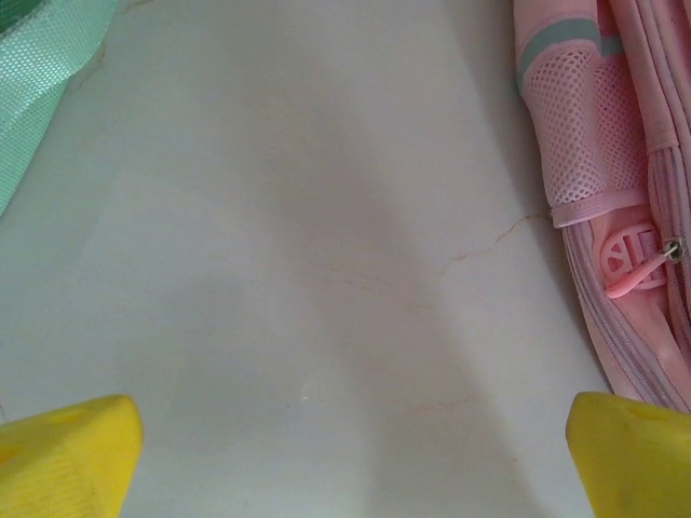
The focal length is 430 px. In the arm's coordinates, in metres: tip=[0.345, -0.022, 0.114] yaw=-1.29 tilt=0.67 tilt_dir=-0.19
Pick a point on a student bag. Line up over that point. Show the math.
Student bag: at (621, 162)
Where the gripper would land: (278, 368)
Error right in the image ≈ 0.175 m
Error up in the image ≈ 0.101 m
Image right, in the arm's axes = (cos(yaw), sin(yaw)) = (cos(-1.29), sin(-1.29)) = (0.277, -0.961)
Image up, in the arm's axes = (-sin(yaw), cos(yaw)) = (0.961, 0.277)
Move = error right × image right + error up × image up = 0.175 × (0.277, -0.961) + 0.101 × (0.961, 0.277) = (0.146, -0.140) m
New position = tip + move = (0.345, -0.022) + (0.146, -0.140) = (0.491, -0.162) m
Distance to move = √(0.146² + (-0.140)²) = 0.202 m
Lined up to begin with (within 0.02 m)? 0.202 ≥ 0.02, so no
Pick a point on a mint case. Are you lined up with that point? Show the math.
Mint case: at (43, 65)
Where the gripper would land: (278, 368)
Error right in the image ≈ -0.083 m
Error up in the image ≈ 0.103 m
Image right, in the arm's axes = (cos(yaw), sin(yaw)) = (cos(-1.29), sin(-1.29)) = (0.277, -0.961)
Image up, in the arm's axes = (-sin(yaw), cos(yaw)) = (0.961, 0.277)
Move = error right × image right + error up × image up = -0.083 × (0.277, -0.961) + 0.103 × (0.961, 0.277) = (0.076, 0.108) m
New position = tip + move = (0.345, -0.022) + (0.076, 0.108) = (0.421, 0.086) m
Distance to move = √(0.076² + 0.108²) = 0.132 m
Lined up (within 0.02 m)? 0.132 ≥ 0.02, so no
